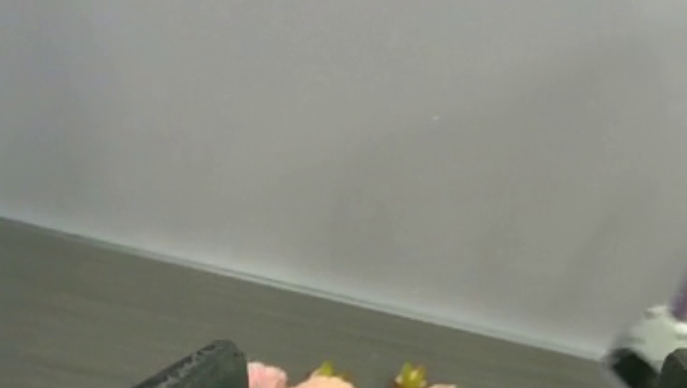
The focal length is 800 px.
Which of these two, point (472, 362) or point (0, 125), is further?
point (472, 362)

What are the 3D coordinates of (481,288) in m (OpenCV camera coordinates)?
(0.160, 0.109, 0.907)

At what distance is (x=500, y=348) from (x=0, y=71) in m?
0.573

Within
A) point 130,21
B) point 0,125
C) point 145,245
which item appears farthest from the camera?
point 145,245

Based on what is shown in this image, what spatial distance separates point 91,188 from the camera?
83.4cm

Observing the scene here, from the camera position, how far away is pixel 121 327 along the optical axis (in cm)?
76.8

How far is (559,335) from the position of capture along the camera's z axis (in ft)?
3.099

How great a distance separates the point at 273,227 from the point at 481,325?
0.883 ft

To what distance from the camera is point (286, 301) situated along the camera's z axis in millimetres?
861

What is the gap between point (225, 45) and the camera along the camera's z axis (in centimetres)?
75.2

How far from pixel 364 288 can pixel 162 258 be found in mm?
216

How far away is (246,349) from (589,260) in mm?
395

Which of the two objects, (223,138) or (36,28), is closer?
(36,28)

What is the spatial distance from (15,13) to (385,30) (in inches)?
12.27

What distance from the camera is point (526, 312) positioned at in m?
0.930

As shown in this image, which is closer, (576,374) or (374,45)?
(374,45)

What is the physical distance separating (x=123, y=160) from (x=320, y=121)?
193 millimetres

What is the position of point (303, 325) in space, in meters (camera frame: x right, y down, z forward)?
(-0.039, 0.138, 0.841)

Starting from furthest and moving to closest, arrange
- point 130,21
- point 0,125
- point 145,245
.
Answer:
point 145,245 > point 0,125 > point 130,21

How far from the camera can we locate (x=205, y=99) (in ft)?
2.562

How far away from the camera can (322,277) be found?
895mm

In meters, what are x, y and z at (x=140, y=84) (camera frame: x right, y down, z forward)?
(-0.180, -0.097, 0.772)

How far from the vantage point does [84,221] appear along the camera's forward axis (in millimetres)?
856
